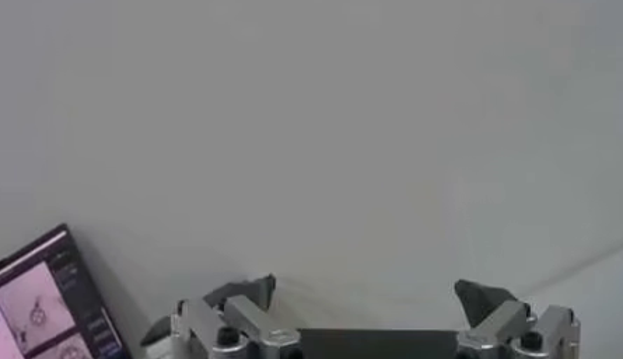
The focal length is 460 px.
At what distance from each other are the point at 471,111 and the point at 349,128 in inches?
6.79

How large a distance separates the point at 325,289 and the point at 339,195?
155 millimetres

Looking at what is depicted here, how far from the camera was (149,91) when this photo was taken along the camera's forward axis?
2.309ft

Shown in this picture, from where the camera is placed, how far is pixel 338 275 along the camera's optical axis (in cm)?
71.7

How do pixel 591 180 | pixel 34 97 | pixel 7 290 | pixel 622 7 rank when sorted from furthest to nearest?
pixel 7 290, pixel 34 97, pixel 591 180, pixel 622 7

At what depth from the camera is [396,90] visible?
63.6cm

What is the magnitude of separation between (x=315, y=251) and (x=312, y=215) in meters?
0.059

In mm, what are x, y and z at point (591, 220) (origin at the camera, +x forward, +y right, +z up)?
(630, 403, -60)

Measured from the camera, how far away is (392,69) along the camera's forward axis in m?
0.630

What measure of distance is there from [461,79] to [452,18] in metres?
0.081

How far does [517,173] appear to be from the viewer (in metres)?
0.633

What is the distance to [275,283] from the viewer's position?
0.739 meters

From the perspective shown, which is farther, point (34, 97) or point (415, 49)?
point (34, 97)

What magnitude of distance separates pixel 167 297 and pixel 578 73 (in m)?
0.713

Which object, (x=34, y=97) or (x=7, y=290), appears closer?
(x=34, y=97)

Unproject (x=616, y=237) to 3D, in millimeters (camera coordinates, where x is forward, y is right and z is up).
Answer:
(629, 441, -84)

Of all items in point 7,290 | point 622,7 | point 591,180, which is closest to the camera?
point 622,7

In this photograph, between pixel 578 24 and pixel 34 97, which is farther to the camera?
pixel 34 97

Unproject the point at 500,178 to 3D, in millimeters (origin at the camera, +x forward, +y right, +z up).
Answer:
(638, 271, 1)

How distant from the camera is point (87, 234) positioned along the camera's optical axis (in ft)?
2.566

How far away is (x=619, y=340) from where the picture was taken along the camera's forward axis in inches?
19.71

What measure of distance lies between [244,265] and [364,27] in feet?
1.328

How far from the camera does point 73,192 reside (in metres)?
0.767
